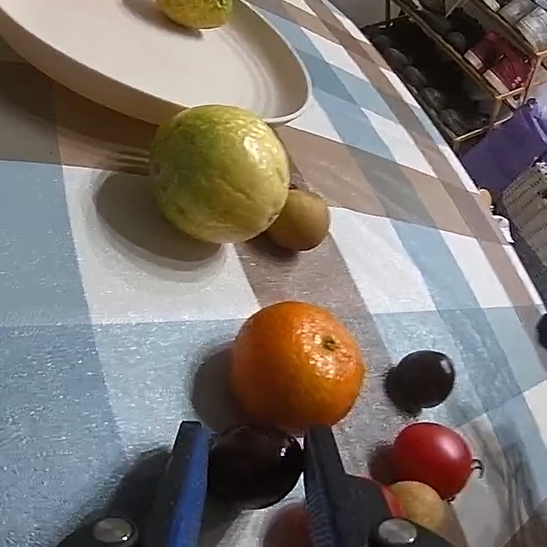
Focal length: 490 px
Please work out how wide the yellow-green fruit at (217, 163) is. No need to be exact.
5cm
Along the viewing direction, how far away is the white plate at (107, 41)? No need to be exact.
22cm
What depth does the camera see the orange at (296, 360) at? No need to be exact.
13cm
